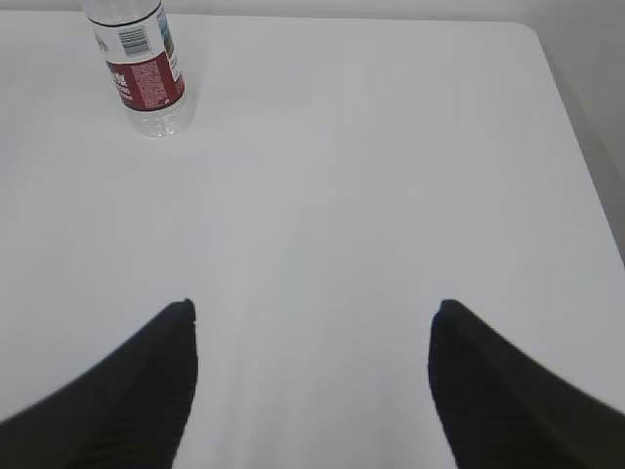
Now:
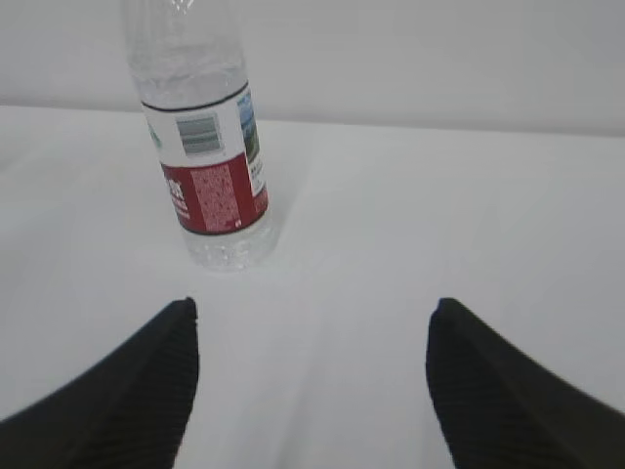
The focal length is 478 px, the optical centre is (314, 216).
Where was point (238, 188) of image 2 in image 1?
[164, 76]
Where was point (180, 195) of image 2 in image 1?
[124, 84]
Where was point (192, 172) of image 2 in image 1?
[132, 67]
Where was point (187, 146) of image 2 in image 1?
[126, 49]
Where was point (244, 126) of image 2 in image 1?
[163, 32]
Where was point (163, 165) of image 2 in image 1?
[109, 63]
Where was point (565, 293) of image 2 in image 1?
[374, 131]
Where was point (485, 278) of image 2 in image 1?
[330, 126]
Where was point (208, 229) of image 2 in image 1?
[146, 106]
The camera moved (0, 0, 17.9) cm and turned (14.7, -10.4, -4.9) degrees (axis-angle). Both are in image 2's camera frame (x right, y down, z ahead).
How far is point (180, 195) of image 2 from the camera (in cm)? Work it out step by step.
Match in image 1: (124, 84)
Lens distortion: small
Corrected for the turn = (124, 84) rotated by (-14.7, 10.4, 4.9) degrees = (230, 203)
Shift in x = 230 - 180 = 50 px
Pixels from centre = 230 - 314 = -84 px
Depth = (focal length * move right - pixels from centre * move ahead) / shift = (478 * 0 - (-84) * 17.9) / 50 = (0 - (-1503.6)) / 50 = 1503.6 / 50 = 30.1 cm
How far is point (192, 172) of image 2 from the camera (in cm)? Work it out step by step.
Match in image 1: (132, 67)
Lens distortion: small
Corrected for the turn = (132, 67) rotated by (-14.7, 10.4, 4.9) degrees = (239, 188)
Shift in x = 239 - 192 = 47 px
Pixels from centre = 239 - 314 = -75 px
Depth = (focal length * move right - pixels from centre * move ahead) / shift = (478 * 0 - (-75) * 17.9) / 47 = (0 - (-1342.5)) / 47 = 1342.5 / 47 = 28.6 cm
